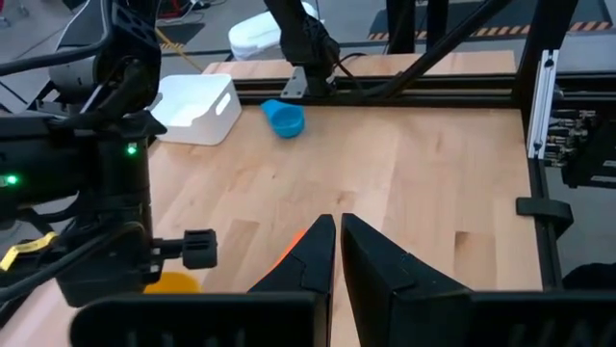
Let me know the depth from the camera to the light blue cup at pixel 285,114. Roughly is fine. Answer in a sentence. The camera is separated from the light blue cup at pixel 285,114 by 62 cm.
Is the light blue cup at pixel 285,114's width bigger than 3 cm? yes
